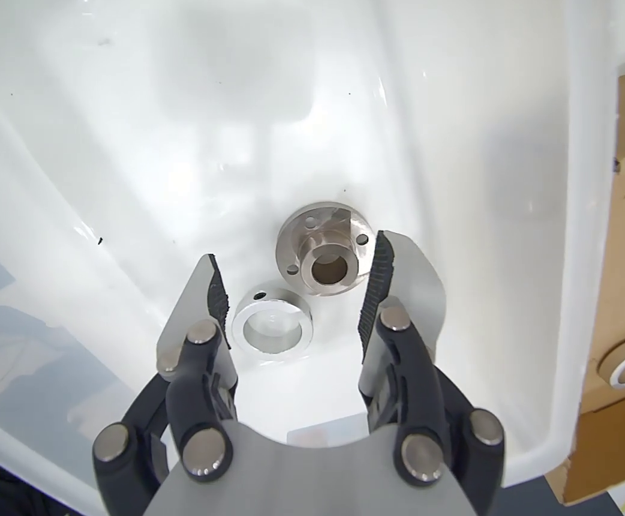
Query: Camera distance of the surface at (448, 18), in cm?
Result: I'd say 11.6cm.
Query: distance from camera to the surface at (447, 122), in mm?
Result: It's 137mm away.
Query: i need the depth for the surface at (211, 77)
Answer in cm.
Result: Estimated at 12.5cm.
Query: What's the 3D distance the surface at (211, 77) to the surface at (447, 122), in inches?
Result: My estimate is 4.4in.
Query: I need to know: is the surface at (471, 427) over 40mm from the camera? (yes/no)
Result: Yes
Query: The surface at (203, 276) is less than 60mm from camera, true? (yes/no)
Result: No
